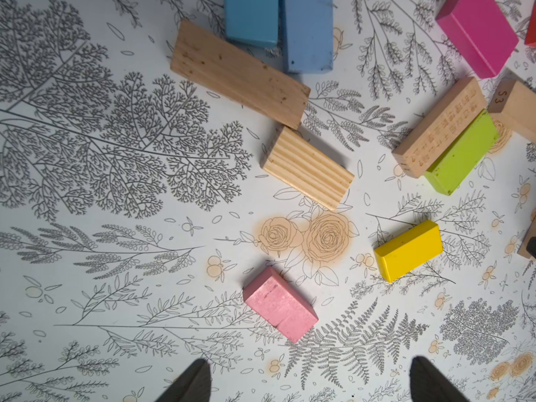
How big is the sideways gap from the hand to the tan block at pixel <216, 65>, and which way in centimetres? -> Left 4.9 cm.
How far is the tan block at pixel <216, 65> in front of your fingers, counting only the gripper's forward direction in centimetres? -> Roughly 9.9 cm.
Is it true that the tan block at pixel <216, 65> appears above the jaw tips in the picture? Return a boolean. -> True.
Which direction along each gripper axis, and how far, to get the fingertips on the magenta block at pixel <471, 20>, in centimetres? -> Right 11.0 cm, up 12.2 cm and forward 15.0 cm.
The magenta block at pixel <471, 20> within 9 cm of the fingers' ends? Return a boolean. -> False
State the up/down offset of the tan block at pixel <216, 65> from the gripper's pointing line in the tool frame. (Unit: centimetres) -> Up 9.5 cm.
